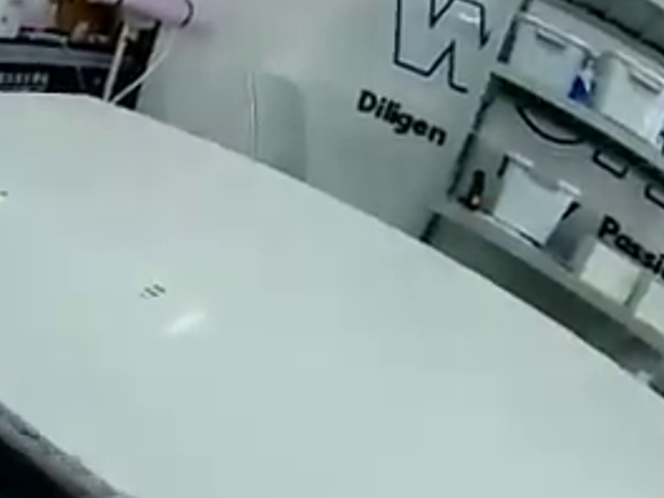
### Which of point <232, 315> and point <421, 76> is the camera farther from?
Point <421, 76>

### Point <187, 192> — depth?
63.9 centimeters

### Find the depth of point <51, 46>.
206.5 centimeters

### the depth at point <486, 471>?
34.4 centimeters

### Find the distance between point <360, 81> and the camera.
256.4 centimeters

